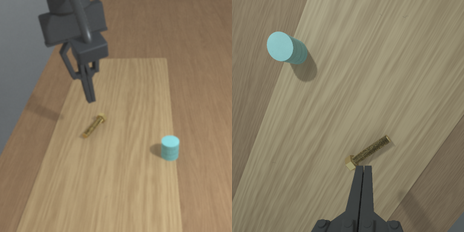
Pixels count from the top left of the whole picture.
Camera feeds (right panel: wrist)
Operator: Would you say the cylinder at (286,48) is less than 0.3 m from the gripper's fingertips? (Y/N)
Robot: Y
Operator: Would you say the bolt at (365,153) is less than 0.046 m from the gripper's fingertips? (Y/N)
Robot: N
